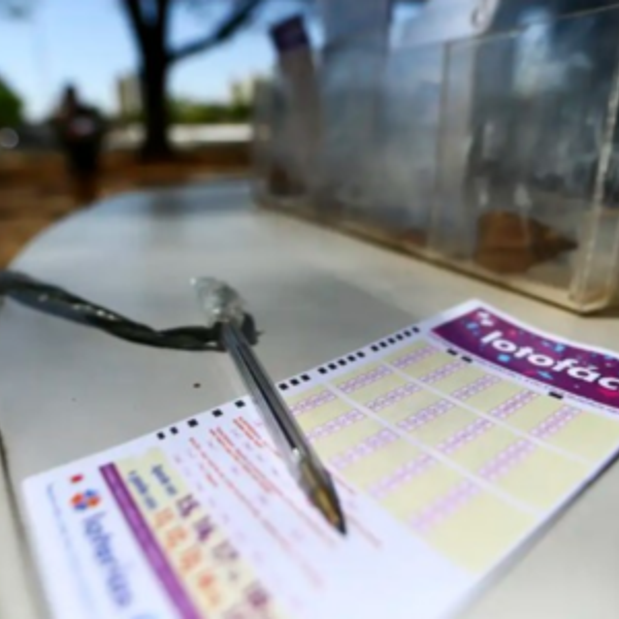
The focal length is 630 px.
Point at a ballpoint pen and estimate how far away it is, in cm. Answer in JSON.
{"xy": [269, 399], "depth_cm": 26.4}
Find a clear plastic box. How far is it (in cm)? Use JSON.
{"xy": [403, 149], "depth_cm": 42.4}
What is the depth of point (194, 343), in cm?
30.1
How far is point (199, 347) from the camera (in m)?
0.300
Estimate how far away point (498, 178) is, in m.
0.375
